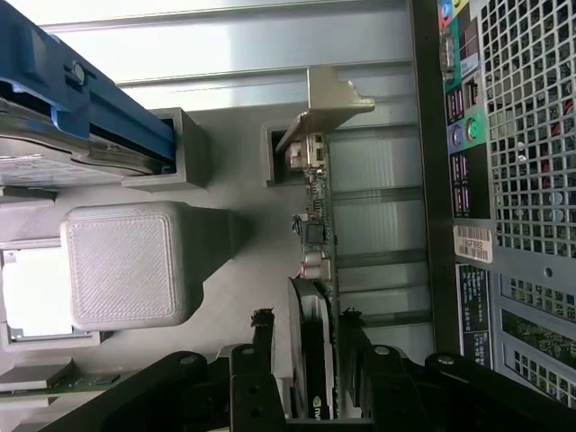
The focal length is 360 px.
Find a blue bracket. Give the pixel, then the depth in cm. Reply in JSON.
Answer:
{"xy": [91, 100], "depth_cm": 10.2}

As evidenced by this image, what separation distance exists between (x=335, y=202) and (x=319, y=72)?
0.435ft

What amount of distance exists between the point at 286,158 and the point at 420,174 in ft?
0.31

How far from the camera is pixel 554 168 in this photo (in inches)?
5.05

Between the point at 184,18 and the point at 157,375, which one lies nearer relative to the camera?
the point at 157,375

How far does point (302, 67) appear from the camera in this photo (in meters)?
0.22

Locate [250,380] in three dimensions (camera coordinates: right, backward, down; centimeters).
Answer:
(-0.9, -8.8, 4.0)

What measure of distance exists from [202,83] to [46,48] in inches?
5.93

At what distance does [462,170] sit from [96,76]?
6.94 inches

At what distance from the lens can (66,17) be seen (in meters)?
0.22

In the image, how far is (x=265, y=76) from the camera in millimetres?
222

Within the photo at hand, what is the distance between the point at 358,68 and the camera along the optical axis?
0.22 m

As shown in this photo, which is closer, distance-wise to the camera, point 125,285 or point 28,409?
point 125,285

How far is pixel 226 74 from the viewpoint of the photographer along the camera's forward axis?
22.1cm

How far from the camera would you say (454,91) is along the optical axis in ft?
0.63

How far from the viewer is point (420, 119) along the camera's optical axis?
8.04 inches

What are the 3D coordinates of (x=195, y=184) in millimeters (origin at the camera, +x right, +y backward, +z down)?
(-50, -194, -19)

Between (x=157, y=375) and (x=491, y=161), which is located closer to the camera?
(x=157, y=375)
